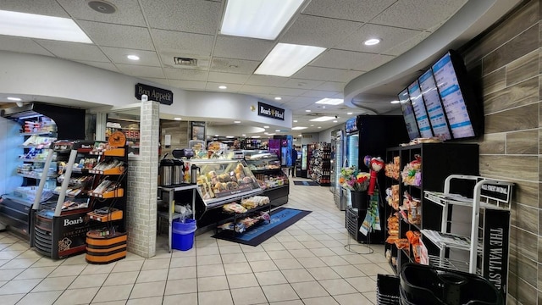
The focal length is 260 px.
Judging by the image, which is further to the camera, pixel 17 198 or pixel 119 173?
pixel 17 198

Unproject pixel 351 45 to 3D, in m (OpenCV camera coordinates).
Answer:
(1.13, -1.50, 3.58)

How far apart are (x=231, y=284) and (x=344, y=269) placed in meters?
1.61

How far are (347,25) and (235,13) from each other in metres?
1.31

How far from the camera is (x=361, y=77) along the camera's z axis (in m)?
4.98

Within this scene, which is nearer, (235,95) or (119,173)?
(119,173)

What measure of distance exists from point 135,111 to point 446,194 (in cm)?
479

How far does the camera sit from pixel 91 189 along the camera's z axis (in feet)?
13.4

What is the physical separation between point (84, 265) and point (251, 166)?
13.5 feet

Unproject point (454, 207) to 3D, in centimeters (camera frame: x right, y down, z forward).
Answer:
(182, 54, 253)

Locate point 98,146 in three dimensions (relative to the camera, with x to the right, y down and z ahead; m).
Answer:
(-2.70, -0.10, 4.01)

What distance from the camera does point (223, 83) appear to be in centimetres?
575

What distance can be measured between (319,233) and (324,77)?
3.20 metres

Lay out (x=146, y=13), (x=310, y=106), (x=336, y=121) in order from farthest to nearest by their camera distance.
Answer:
(x=336, y=121) → (x=310, y=106) → (x=146, y=13)

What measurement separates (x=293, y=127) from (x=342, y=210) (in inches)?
301

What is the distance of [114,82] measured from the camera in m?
5.00

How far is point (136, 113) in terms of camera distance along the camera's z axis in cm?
467

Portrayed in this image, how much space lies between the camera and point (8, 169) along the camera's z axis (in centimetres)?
538

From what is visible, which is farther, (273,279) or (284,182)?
(284,182)

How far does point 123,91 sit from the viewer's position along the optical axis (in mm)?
5141

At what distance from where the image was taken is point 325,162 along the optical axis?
43.3ft

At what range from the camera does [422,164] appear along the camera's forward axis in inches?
107

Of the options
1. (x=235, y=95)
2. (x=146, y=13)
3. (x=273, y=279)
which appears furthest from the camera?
(x=235, y=95)
